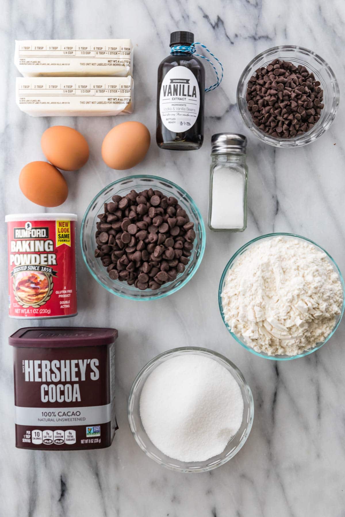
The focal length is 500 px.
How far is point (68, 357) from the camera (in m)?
0.50
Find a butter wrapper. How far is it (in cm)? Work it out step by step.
Pixel: (74, 58)
Edge pixels: (14, 58), (132, 58)
Apparent size = 132 - 14 = 118 px
Actual size ≈ 12.3 cm
Distance = focal length · actual size / apparent size = 500 · 12.3 / 118 = 52.1 cm
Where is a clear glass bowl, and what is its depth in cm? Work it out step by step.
Pixel: (122, 191)
Edge pixels: (115, 294), (163, 178)
Apparent size = √((163 - 115)² + (294 - 178)²) = 126 px
Actual size ≈ 13.5 cm
Distance = focal length · actual size / apparent size = 500 · 13.5 / 126 = 53.6 cm
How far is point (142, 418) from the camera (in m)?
0.52
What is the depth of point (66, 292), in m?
0.50
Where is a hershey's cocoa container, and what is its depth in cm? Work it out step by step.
Pixel: (63, 387)
Edge pixels: (62, 328), (65, 449)
Apparent size = √((65 - 62)² + (449 - 328)²) = 121 px
Actual size ≈ 12.1 cm
Distance = focal length · actual size / apparent size = 500 · 12.1 / 121 = 50.0 cm
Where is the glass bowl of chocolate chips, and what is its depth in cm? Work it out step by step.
Pixel: (143, 237)
Edge pixels: (141, 175), (145, 300)
Apparent size = √((145 - 141)² + (300 - 175)²) = 125 px
Actual size ≈ 13.0 cm
Distance = focal length · actual size / apparent size = 500 · 13.0 / 125 = 52.0 cm
